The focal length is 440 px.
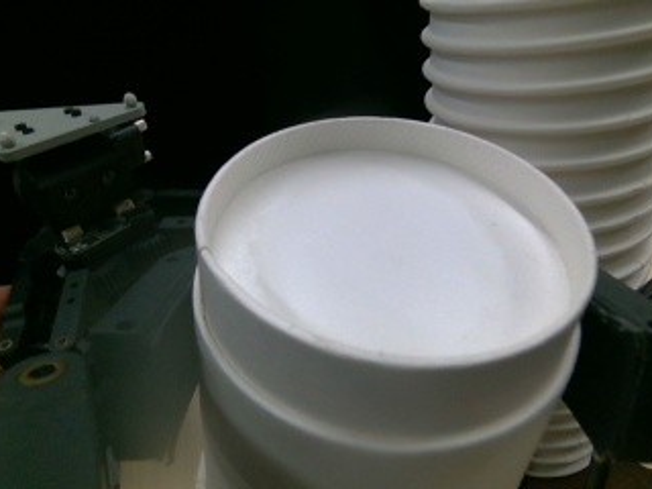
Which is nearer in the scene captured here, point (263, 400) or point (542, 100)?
point (263, 400)

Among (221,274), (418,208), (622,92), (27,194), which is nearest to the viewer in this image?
(221,274)

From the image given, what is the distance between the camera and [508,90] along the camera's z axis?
0.446 ft

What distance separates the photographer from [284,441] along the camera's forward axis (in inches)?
2.47

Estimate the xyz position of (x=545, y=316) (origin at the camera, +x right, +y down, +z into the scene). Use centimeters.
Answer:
(3.3, 1.1, 6.6)

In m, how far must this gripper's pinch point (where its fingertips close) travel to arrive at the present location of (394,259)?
0.038

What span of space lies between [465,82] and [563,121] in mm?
33

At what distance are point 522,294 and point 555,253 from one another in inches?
0.48

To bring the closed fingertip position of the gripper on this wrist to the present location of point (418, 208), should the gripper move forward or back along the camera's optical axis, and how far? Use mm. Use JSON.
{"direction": "back", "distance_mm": 28}

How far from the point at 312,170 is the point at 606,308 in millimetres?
59

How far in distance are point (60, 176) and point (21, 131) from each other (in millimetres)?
23

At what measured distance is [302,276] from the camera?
72 mm

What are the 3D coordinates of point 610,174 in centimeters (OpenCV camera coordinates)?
(9.1, -2.3, 14.1)

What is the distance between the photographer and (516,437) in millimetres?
65

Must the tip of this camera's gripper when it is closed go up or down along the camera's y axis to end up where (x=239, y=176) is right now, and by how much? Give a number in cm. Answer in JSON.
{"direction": "up", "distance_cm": 1.9}

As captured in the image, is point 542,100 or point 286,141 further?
point 542,100

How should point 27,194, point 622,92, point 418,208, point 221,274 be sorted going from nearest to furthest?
1. point 221,274
2. point 418,208
3. point 622,92
4. point 27,194

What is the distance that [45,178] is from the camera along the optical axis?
183mm

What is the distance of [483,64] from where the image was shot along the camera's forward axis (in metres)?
0.142

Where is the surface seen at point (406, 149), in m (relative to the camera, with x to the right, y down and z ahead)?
(0.017, -0.021, 0.096)

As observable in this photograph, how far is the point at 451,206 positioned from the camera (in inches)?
3.32

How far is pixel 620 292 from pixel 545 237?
0.016 m

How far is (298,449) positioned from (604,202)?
0.133 metres

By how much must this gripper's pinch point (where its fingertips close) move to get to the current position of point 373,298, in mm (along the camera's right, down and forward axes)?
(-2, 2, -43)

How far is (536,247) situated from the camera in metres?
0.077

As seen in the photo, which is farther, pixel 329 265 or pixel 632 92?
pixel 632 92

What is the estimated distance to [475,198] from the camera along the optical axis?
0.086 meters
